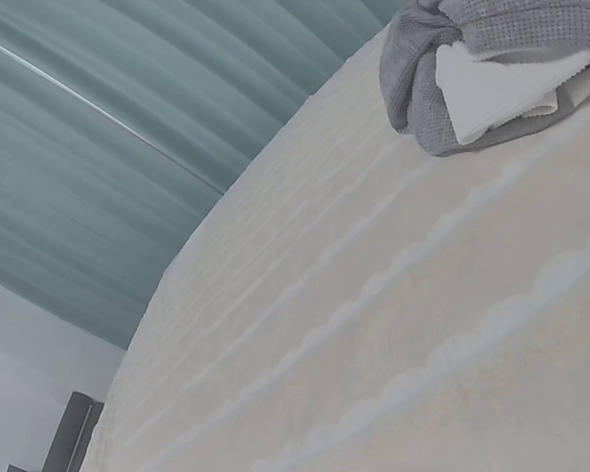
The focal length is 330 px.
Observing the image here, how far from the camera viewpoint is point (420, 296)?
169 millimetres

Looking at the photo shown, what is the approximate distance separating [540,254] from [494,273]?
0.073ft

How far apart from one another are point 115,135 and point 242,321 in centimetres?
153.7

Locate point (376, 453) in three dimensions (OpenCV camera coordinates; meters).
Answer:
(0.037, 0.095, 0.124)

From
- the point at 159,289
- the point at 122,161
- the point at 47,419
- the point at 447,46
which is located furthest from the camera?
the point at 47,419

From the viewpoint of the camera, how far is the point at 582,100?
0.515 feet

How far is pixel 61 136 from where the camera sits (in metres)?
1.515

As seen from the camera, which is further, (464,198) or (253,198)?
(253,198)

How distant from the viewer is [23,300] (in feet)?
6.740

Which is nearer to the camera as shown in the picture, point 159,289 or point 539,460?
point 539,460

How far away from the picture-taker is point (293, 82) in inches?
54.62

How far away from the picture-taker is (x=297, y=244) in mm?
356

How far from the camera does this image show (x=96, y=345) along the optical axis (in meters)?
2.240

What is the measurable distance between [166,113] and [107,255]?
0.956m

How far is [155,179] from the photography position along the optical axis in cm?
164.8

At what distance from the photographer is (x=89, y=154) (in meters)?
1.574

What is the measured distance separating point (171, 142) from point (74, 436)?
6.332 ft

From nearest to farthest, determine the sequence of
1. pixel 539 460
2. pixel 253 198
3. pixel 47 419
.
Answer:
pixel 539 460 < pixel 253 198 < pixel 47 419

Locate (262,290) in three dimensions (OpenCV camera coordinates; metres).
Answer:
(-0.035, 0.058, 0.356)

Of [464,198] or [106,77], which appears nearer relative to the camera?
[464,198]

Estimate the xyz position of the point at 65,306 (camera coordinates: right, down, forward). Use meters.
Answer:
(-1.670, 0.409, 2.128)

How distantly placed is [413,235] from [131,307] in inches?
91.41

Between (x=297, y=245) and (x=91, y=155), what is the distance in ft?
5.426
